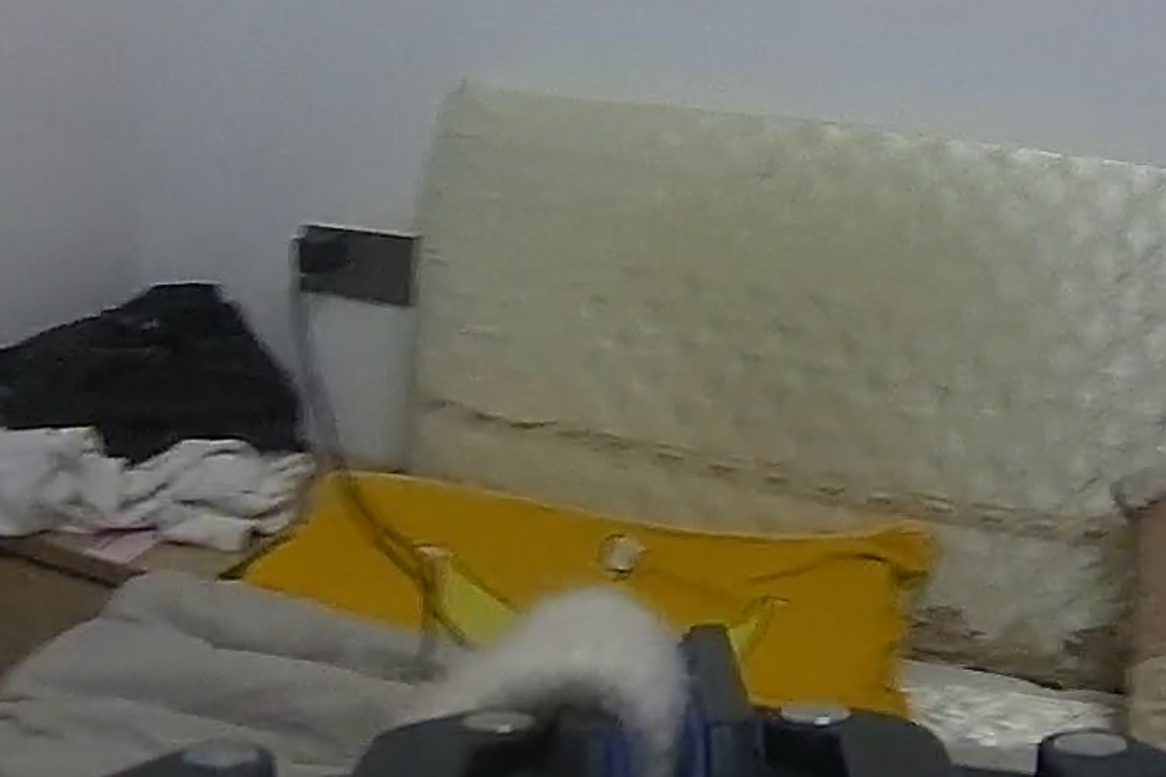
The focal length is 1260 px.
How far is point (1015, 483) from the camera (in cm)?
130.4
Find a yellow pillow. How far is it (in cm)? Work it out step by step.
Position in the image: (812, 605)
Edges: (259, 556), (902, 620)
Size in the image = sqrt((902 - 259)^2 + (620 - 556)^2) = 646 px
Real size: about 63.1 cm
Depth = focal length * real size / size in the image = 1260 * 63.1 / 646 = 123.1 cm
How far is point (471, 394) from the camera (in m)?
1.449
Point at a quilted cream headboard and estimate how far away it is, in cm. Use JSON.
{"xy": [670, 312], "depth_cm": 138.5}
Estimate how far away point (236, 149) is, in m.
1.606
